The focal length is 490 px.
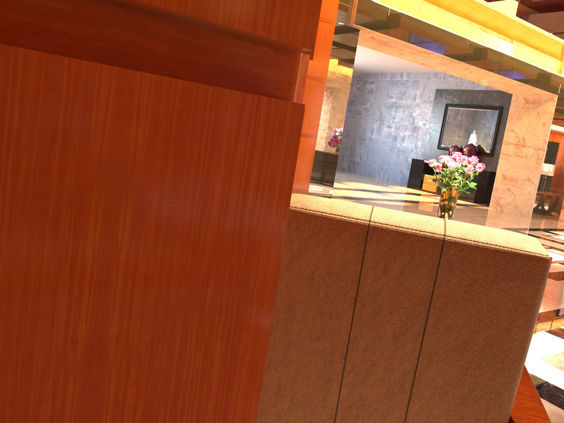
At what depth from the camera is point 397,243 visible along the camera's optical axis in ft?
3.17

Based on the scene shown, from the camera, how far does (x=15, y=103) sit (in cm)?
32

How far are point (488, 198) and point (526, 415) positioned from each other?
12706 millimetres

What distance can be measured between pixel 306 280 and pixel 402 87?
1538 cm

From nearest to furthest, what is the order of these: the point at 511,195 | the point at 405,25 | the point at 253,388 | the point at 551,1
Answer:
1. the point at 253,388
2. the point at 551,1
3. the point at 405,25
4. the point at 511,195

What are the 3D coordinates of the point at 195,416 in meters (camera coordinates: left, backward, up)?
(0.08, -0.46, -0.21)

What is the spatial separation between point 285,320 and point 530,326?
489 mm

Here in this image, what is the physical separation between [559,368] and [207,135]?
10.1 ft

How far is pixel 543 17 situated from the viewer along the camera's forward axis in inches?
281

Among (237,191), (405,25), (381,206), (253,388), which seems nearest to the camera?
(237,191)

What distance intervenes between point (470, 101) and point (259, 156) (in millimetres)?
14300

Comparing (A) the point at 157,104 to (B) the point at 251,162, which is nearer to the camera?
(A) the point at 157,104

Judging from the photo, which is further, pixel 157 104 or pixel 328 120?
pixel 328 120

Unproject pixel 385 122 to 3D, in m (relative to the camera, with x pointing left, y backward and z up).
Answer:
(-3.39, -16.03, 2.28)

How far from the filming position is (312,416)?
1.10 metres

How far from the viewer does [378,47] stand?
27.4 ft

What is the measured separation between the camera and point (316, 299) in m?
1.04

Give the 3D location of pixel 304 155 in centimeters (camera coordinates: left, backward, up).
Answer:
(-33, -700, 52)

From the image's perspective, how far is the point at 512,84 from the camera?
10.1m

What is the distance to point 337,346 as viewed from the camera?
1.05 metres

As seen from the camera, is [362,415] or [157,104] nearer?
[157,104]

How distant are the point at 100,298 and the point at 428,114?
1517 cm

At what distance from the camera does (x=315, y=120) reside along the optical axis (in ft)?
22.9
